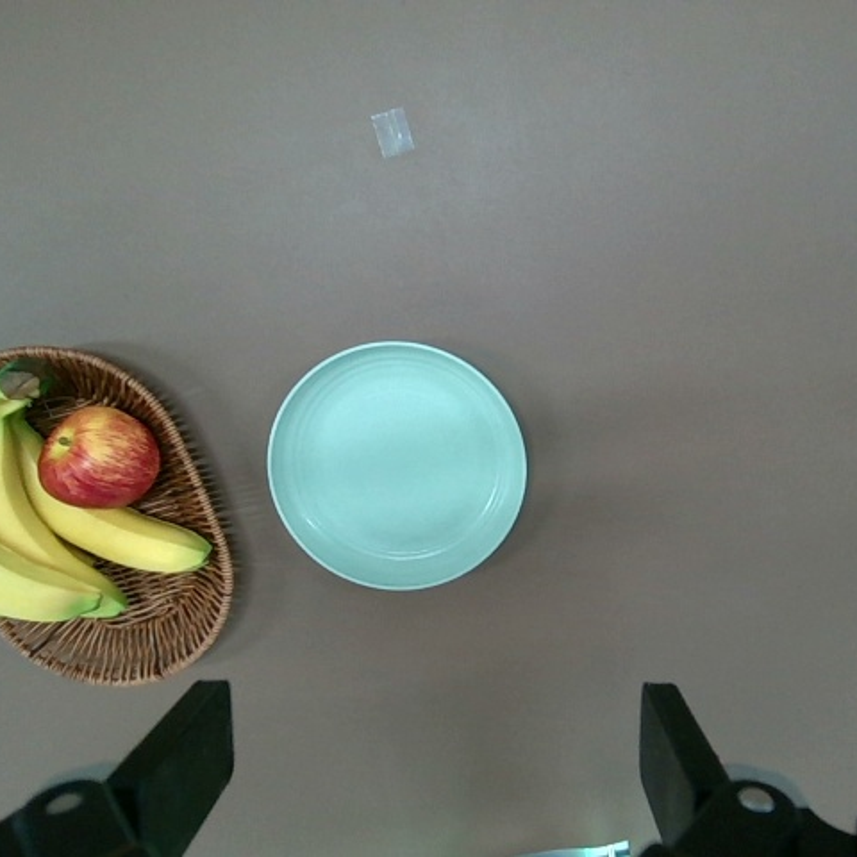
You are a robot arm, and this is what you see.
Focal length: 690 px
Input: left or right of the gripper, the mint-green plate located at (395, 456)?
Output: Left!
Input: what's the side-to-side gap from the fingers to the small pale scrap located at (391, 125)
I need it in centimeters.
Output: About 5.5 centimeters left, I think.
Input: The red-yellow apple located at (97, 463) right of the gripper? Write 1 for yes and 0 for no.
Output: 0
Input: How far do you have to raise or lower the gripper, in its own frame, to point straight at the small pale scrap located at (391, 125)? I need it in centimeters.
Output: Shift 25.6 centimeters up.
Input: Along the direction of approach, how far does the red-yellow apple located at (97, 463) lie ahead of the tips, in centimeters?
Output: Estimated 31.1 centimeters.
